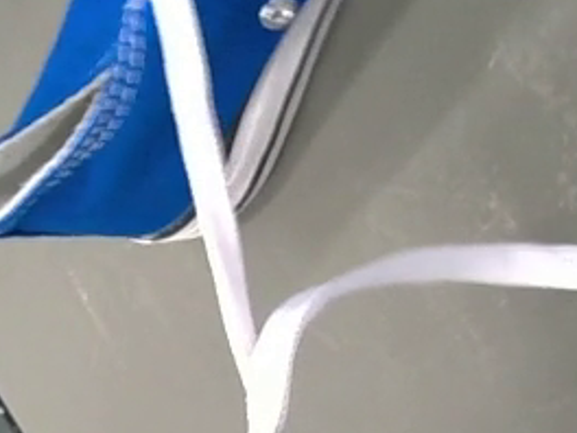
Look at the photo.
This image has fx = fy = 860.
(1) Please estimate how far pixel column 457, row 261 lies from pixel column 501, row 431.
(a) 1 inch
(b) 2 inches
(c) 8 inches
(d) 4 inches
Solution: b
(2) Give me the range from the camera to pixel column 71, row 92.
(a) 8 inches
(b) 4 inches
(c) 15 inches
(d) 29 inches
Solution: a
(3) What's the distance to pixel column 160, row 200 from the camera position?
(a) 4 inches
(b) 6 inches
(c) 9 inches
(d) 15 inches
Solution: c
(4) How far apart are pixel column 488, row 92 and pixel column 132, row 171 in real space, point to point?
(a) 3 inches
(b) 2 inches
Solution: a
(5) Please tell me the depth of pixel column 488, row 92 as seen from the camera.
(a) 2 inches
(b) 4 inches
(c) 8 inches
(d) 1 inch
Solution: c
(6) Estimate the distance between the camera and pixel column 457, row 261.
(a) 9 inches
(b) 6 inches
Solution: a
(7) Find the distance between pixel column 132, row 171 and the camera.
(a) 18 inches
(b) 8 inches
Solution: b
(8) How far back from the lens is pixel column 545, row 361?
(a) 5 inches
(b) 25 inches
(c) 14 inches
(d) 8 inches
Solution: d
